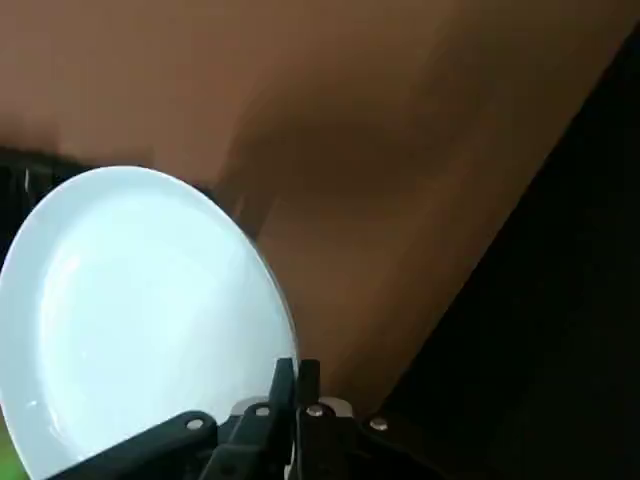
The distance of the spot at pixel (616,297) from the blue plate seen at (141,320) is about 19.9 inches.
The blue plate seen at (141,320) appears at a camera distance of 7.0 inches.
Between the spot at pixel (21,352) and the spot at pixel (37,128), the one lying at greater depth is the spot at pixel (37,128).
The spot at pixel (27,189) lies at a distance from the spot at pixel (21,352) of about 7.0 inches.
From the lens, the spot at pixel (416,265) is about 22.0 inches away.
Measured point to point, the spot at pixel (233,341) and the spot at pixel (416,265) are 17.0 inches apart.
